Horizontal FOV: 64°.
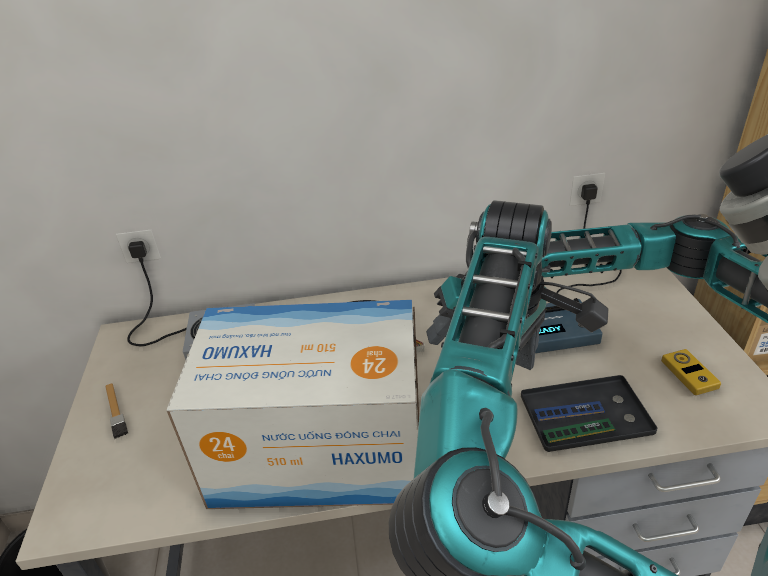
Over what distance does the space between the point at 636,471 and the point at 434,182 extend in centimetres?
75.9

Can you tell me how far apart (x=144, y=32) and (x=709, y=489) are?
4.739ft

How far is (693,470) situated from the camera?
119.8 centimetres

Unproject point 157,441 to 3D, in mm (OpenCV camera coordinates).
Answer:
(-452, 307, 1221)

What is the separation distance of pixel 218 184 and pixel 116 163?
21.5 centimetres

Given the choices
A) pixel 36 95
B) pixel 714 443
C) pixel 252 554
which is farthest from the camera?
pixel 252 554

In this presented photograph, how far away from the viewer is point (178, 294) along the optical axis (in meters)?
1.537

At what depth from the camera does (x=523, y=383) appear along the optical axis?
1285 mm

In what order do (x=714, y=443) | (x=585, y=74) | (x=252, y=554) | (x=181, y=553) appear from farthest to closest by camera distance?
(x=252, y=554) → (x=181, y=553) → (x=585, y=74) → (x=714, y=443)

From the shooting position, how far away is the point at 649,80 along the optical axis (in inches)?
54.44

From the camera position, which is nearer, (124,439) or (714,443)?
(714,443)

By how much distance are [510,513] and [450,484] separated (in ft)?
0.134

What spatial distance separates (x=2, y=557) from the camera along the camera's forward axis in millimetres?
1606

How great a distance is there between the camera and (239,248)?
148.5 cm

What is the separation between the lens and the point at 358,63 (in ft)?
4.163

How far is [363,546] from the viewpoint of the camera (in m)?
1.851

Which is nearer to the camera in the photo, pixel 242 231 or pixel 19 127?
pixel 19 127

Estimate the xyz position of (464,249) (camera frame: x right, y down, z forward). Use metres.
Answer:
(0.208, -0.100, 1.582)

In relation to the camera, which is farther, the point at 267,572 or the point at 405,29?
the point at 267,572

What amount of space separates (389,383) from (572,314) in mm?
625

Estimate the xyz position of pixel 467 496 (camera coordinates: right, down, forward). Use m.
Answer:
(0.053, 0.131, 0.385)

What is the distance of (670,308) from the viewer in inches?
57.08

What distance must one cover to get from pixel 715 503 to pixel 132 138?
57.00 inches
